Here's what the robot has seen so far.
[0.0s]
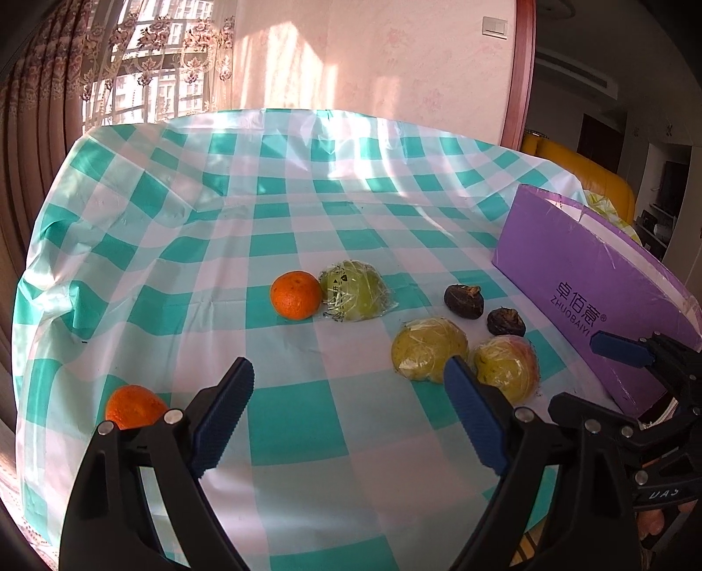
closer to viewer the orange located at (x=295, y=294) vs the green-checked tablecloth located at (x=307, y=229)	The orange.
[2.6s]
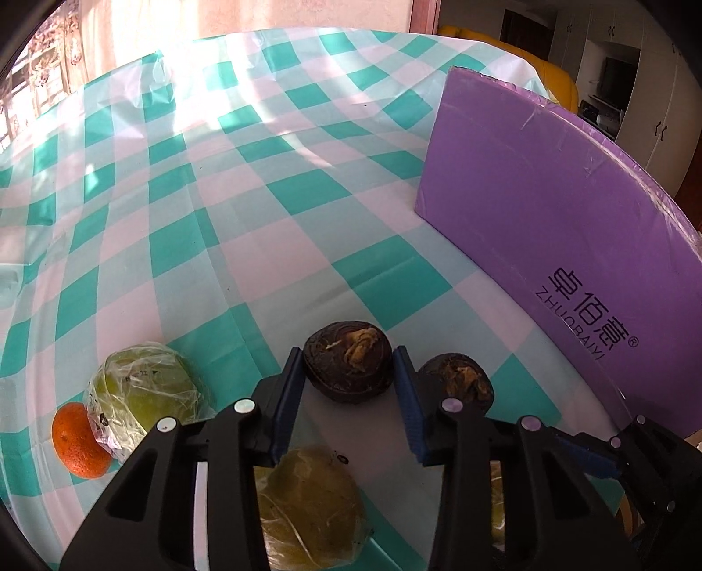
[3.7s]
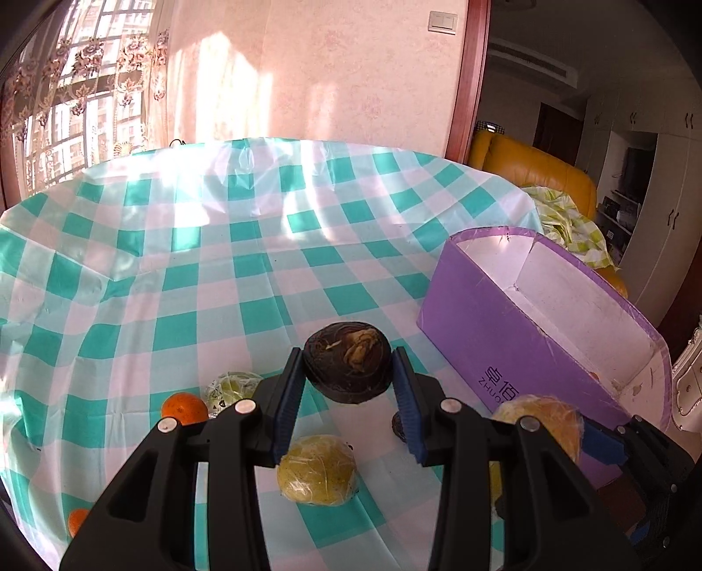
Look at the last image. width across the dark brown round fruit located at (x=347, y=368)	1.5 inches.
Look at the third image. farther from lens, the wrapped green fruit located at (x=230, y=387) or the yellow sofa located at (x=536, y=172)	The yellow sofa.
